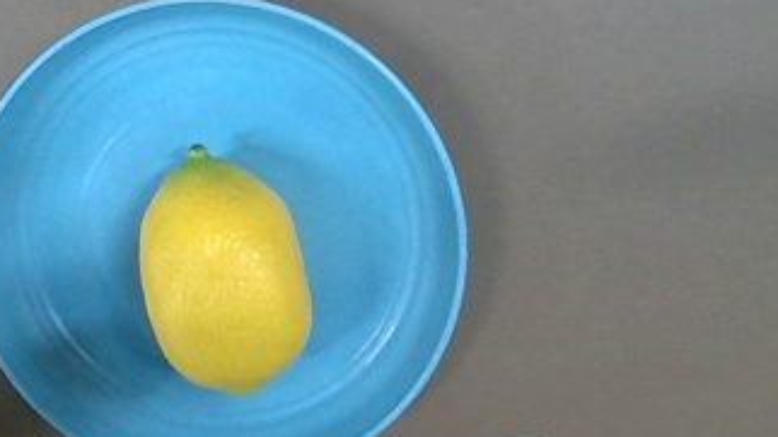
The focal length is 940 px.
### I need the length of the lemon. (in centimeters) Round it. Leave out the unit.
9

### Before I do anything, I need to know how wide the lemon is. (in centimeters) Round it. Leave out the unit.
6

